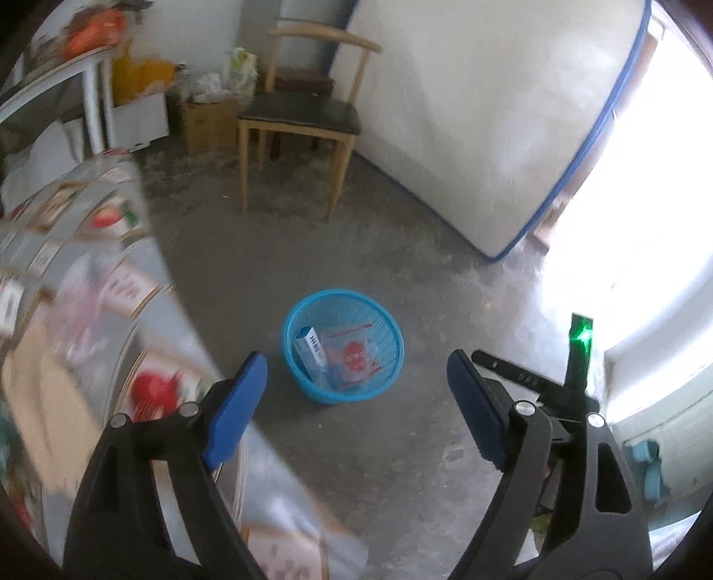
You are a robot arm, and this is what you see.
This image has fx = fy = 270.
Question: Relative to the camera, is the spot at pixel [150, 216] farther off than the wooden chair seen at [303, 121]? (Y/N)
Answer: Y

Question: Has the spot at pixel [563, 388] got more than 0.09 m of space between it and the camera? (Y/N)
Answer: Y

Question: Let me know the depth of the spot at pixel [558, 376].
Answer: 91.6 cm from the camera.

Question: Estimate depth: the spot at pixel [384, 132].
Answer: The spot at pixel [384, 132] sits about 132.1 cm away.

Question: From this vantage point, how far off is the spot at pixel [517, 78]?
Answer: Somewhere near 75.4 cm.

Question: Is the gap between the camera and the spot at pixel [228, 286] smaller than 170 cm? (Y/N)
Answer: Y

